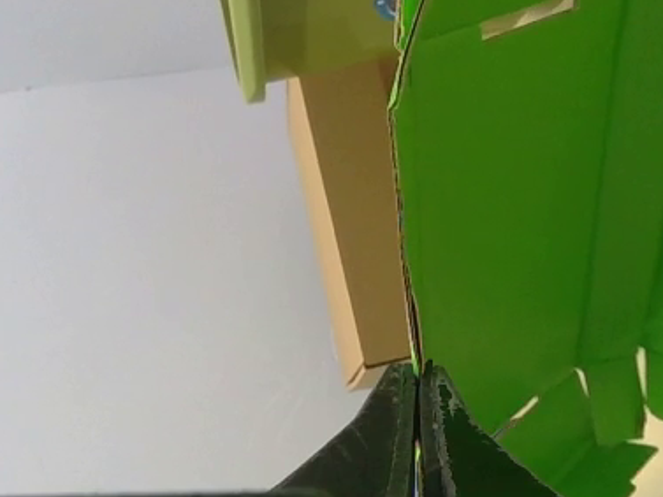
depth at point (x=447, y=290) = 14.3 centimeters.
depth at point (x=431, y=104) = 12.5 centimeters.
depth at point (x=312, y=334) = 75.7 centimeters.
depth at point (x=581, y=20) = 13.1 centimeters.
